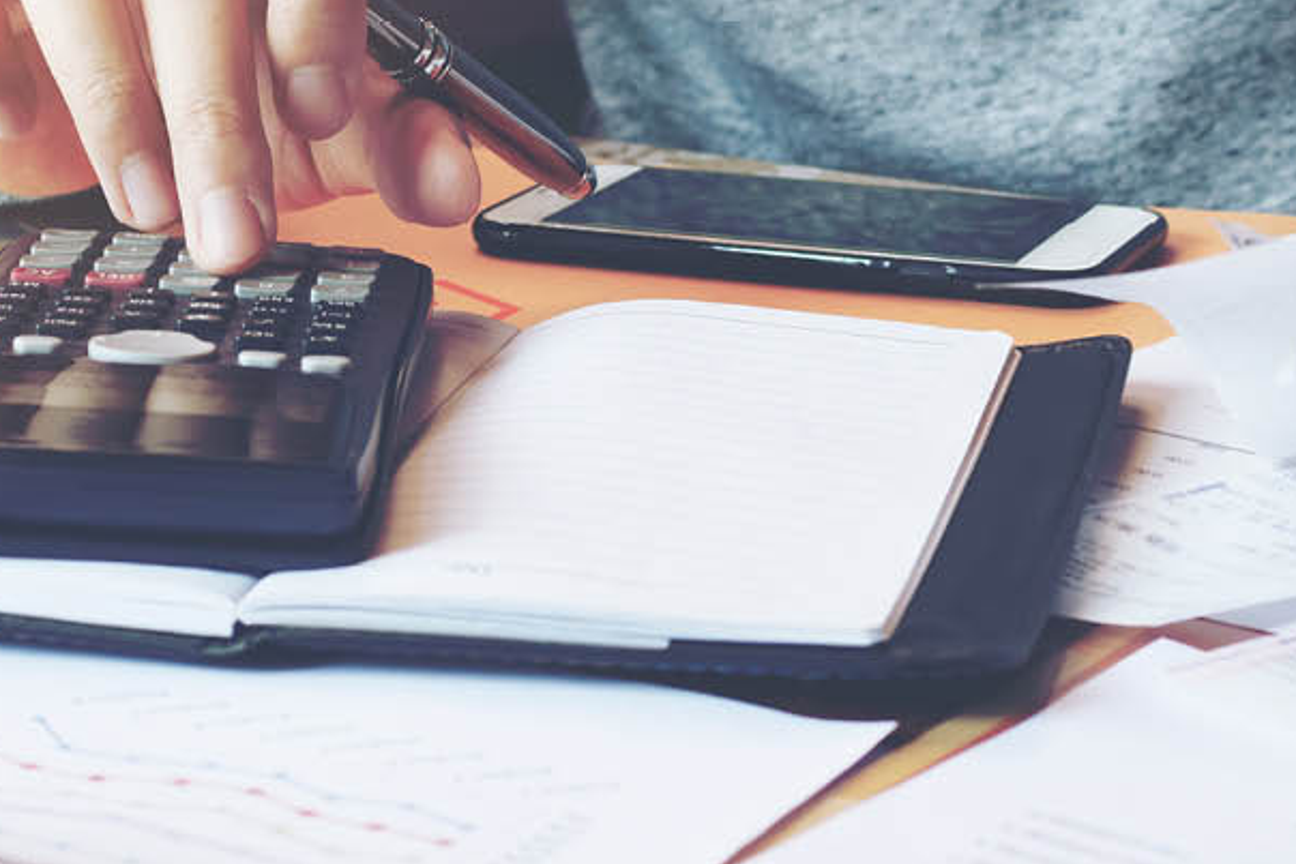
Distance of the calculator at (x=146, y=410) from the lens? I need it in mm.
About 342 millimeters
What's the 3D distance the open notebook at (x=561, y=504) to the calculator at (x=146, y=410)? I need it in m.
About 0.070 meters
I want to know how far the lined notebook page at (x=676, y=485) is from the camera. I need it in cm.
About 34.8 centimeters
